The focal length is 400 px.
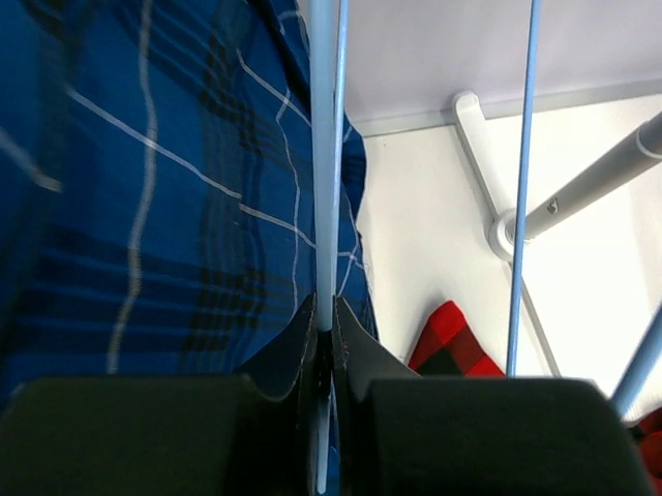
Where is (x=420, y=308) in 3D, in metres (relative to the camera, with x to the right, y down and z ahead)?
(0.101, 0.065, 0.465)

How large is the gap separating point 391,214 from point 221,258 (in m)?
0.323

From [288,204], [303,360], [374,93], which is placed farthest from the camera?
[374,93]

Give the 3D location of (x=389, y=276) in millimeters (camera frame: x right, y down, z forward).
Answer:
(67, 29, 475)

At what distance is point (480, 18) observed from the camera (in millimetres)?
374

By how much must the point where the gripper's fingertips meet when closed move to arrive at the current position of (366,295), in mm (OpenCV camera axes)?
(39, 28, 290)

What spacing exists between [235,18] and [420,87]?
0.966ft

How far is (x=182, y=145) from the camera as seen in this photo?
0.181 metres

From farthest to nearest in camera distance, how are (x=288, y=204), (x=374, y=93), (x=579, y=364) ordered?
(x=374, y=93) → (x=579, y=364) → (x=288, y=204)

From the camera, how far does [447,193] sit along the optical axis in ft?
1.614

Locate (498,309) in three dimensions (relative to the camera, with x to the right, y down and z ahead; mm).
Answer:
(189, 66, 458)

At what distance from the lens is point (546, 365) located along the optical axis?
17.31 inches

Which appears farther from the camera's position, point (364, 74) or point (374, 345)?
point (364, 74)

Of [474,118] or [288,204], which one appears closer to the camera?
[288,204]

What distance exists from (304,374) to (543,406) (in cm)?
5.2

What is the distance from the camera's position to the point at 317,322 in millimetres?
112

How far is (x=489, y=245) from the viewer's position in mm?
472

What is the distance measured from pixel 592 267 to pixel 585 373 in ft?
0.403

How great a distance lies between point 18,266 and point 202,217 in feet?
0.290

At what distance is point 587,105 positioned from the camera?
50.5cm

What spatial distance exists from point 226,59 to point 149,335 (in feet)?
0.521

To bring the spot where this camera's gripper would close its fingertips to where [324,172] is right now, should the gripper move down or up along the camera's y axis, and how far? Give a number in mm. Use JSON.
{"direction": "up", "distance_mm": 38}

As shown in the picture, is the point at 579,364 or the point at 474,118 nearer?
the point at 579,364

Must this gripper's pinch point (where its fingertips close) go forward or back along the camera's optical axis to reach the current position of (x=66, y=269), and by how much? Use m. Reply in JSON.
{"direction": "back", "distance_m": 0.027}

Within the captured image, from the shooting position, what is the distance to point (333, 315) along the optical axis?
0.116m

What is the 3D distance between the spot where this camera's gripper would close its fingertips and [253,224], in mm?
99

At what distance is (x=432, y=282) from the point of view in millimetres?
470
